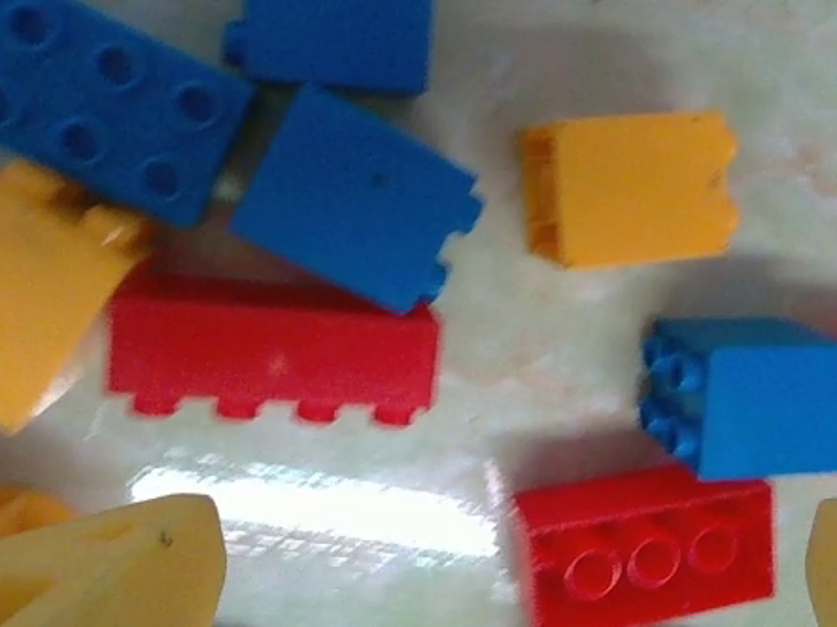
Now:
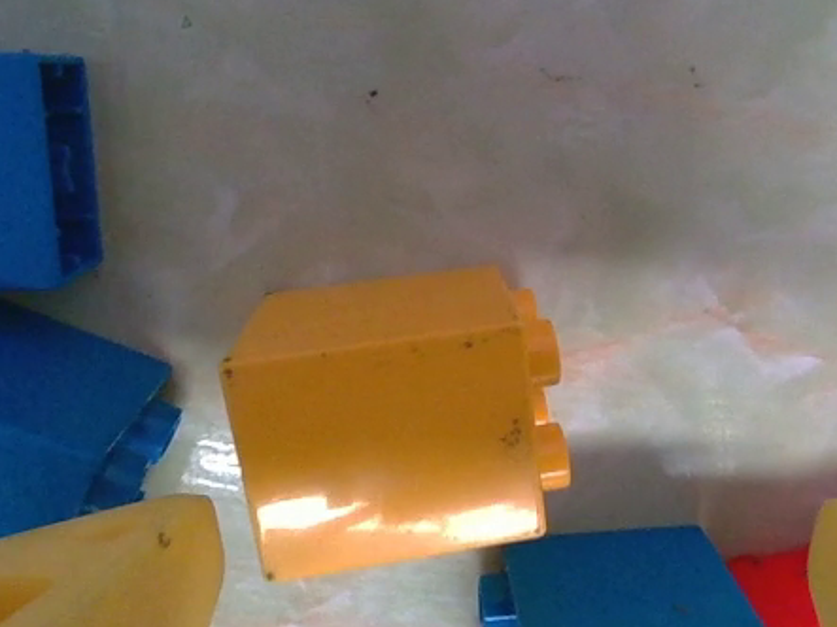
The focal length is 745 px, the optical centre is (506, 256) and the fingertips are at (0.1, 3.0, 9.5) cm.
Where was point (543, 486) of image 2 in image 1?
[723, 227]
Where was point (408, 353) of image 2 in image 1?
[661, 122]
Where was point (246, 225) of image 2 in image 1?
[511, 78]
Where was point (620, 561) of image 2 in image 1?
[742, 325]
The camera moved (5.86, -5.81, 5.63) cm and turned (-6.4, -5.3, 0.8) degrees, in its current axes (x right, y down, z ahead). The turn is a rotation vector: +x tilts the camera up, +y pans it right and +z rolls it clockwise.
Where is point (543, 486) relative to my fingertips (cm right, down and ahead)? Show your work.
In image 1: (723, 227)
Lens distortion: small
Corrected for the turn = (723, 227) rotated by (6.4, 5.3, -0.8) degrees = (802, 137)
Shift in y = 137 - 486 = -349 px
Pixels from centre = 137 - 256 = -119 px
Depth = (focal length * move down - pixels from centre * move ahead) / shift = (745 * (-5.81) - (-119) * 5.63) / (-349) = (-4328.45 - (-669.97)) / (-349) = -3658.48 / (-349) = 10.5 cm
Right of the camera = (x - centre x) * depth / focal length = (543 - 506) * 10.5 / 745 = 0.5 cm
Down from the camera = (y - centre y) * depth / focal length = (486 - 256) * 10.5 / 745 = 3.2 cm
From the fingertips = (right, down, depth) - fingertips = (0.5, 3.2, 10.5) - (0.1, 3.0, 9.5) = (0.4, 0.2, 1.0) cm
Is that point where the fingertips would close? maybe
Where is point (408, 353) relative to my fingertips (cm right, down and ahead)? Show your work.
In image 1: (661, 122)
Lens distortion: small
Corrected for the turn = (661, 122) rotated by (6.4, 5.3, -0.8) degrees = (737, 27)
Shift in x = 737 - 408 = 329 px
Pixels from centre = 737 - 506 = 231 px
Depth = (focal length * move right - pixels from centre * move ahead) / shift = (745 * 5.86 - 231 * 5.63) / 329 = (4365.7 - 1300.53) / 329 = 3065.17 / 329 = 9.3 cm
Right of the camera = (x - centre x) * depth / focal length = (408 - 506) * 9.3 / 745 = -1.2 cm
Down from the camera = (y - centre y) * depth / focal length = (353 - 256) * 9.3 / 745 = 1.2 cm
From the fingertips = (right, down, depth) - fingertips = (-1.2, 1.2, 9.3) - (0.1, 3.0, 9.5) = (-1.3, -1.8, -0.2) cm
Is that point where the fingertips would close? maybe
